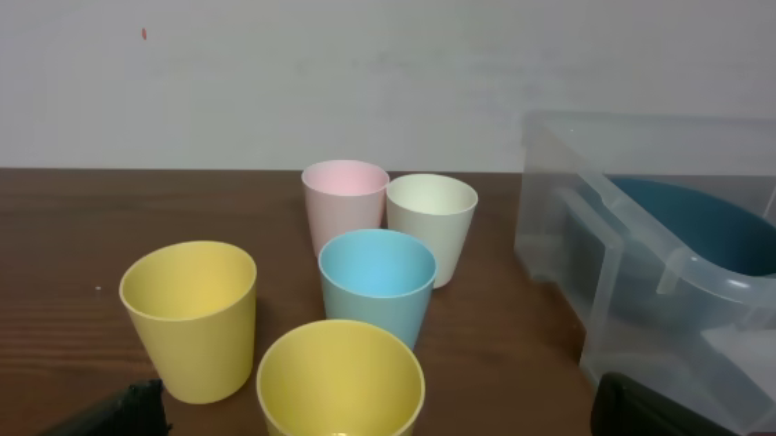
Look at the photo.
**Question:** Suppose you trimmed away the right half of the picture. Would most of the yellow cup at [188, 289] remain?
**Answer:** yes

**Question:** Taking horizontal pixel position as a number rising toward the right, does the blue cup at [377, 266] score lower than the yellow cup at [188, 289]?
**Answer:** no

